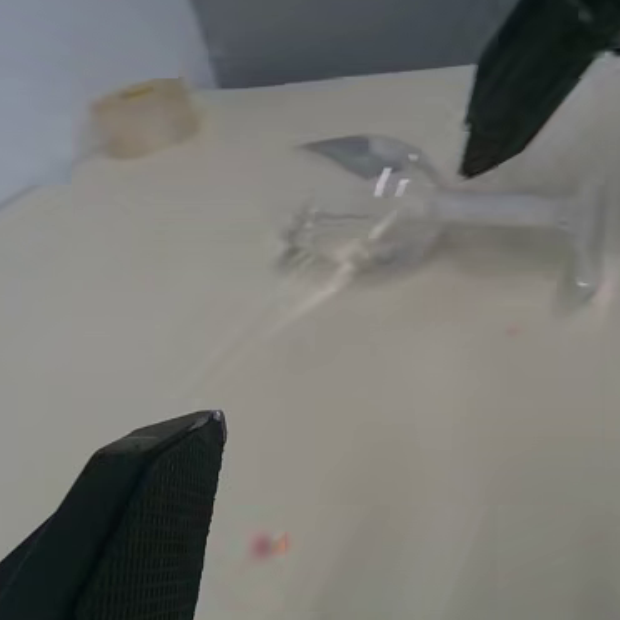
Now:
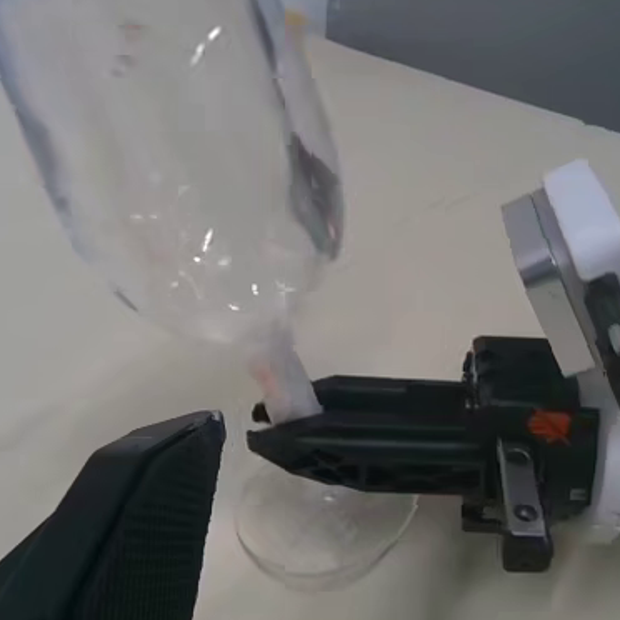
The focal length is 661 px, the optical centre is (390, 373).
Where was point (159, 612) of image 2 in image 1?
on the gripper
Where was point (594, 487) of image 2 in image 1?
moved
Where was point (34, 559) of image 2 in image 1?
on the gripper
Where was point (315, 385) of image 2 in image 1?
moved
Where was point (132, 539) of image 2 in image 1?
on the gripper
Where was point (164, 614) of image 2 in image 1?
on the gripper
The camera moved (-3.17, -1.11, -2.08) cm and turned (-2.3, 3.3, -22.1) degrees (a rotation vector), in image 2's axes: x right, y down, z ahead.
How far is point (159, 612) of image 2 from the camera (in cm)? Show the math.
In image 1: it moves with the camera, so can't triangulate
Depth: about 7.5 cm
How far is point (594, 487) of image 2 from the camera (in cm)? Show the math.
In image 1: it moved, so can't triangulate
Depth: about 19.9 cm
